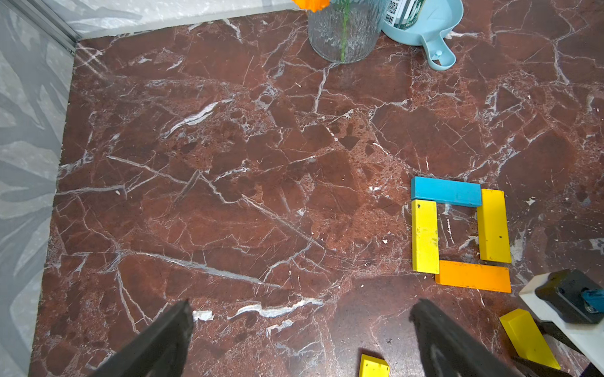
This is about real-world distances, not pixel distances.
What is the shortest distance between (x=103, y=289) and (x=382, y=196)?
16.07 inches

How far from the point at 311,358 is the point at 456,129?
0.373 metres

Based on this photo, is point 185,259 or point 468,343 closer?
point 468,343

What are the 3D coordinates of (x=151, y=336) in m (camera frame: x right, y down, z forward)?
(-0.050, 0.046, 0.074)

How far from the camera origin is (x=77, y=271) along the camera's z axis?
313mm

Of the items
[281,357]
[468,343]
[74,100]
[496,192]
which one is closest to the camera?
[468,343]

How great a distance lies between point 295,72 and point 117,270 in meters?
0.389

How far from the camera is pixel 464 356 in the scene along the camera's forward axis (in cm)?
6.5

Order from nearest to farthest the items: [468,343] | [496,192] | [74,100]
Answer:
[468,343], [496,192], [74,100]

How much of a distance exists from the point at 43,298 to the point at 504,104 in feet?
2.404

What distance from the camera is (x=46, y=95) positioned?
1.298 ft

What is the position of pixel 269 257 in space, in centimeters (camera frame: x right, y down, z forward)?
(-4.5, 9.0, 30.9)

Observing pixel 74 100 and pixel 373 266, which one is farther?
pixel 74 100

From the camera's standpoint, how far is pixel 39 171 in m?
0.369

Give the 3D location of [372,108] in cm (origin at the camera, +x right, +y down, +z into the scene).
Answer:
(11.6, -12.2, 36.0)

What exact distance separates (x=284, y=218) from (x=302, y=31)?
318mm

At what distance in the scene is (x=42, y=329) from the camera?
29.6 cm

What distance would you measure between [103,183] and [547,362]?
0.629 metres

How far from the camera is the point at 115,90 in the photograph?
0.382m

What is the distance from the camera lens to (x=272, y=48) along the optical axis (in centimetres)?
39.4

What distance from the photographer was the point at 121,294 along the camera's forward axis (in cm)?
30.4

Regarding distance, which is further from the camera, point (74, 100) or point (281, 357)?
point (74, 100)

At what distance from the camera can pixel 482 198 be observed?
0.307m
